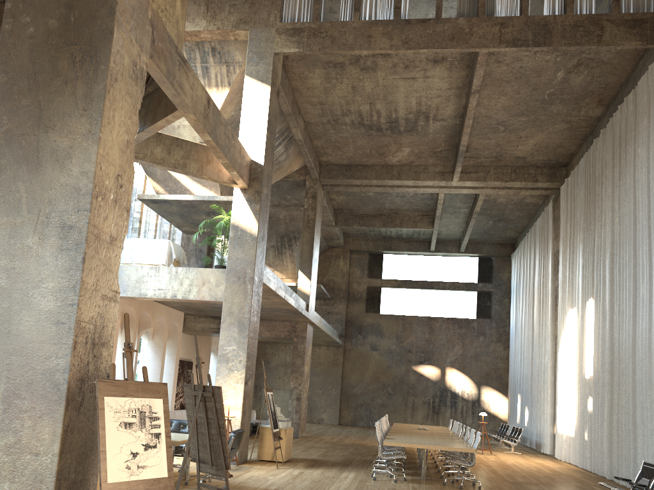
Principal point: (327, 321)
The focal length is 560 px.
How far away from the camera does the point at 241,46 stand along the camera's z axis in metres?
12.9

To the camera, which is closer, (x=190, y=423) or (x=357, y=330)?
(x=190, y=423)

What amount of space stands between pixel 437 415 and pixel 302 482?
18370 mm

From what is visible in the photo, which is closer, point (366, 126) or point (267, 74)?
point (267, 74)

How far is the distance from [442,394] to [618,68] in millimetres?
17048

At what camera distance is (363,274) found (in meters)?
28.4

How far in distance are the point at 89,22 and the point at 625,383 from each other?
38.2ft

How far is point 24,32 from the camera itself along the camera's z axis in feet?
16.3

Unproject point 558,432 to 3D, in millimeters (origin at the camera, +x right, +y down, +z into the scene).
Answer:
(6985, 3366, 16934)

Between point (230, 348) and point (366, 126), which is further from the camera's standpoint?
point (366, 126)

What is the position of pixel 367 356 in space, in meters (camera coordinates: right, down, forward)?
(2.01, 1.76, 27.81)

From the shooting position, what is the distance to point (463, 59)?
1291cm

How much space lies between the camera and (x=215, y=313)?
1841 cm

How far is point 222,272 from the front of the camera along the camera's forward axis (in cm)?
1209

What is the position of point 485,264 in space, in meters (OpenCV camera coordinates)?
(7.80, -2.77, 27.60)

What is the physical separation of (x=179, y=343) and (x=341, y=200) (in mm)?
9057

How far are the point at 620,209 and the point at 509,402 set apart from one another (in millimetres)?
14162

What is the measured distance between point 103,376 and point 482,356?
2404 cm

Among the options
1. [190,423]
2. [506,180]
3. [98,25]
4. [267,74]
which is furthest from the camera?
[506,180]

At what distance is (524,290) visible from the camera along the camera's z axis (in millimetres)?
23381

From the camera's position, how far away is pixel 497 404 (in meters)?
26.6

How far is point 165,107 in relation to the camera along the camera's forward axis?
8949mm

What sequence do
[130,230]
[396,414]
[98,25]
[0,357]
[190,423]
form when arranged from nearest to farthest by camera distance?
[0,357] < [98,25] < [190,423] < [130,230] < [396,414]
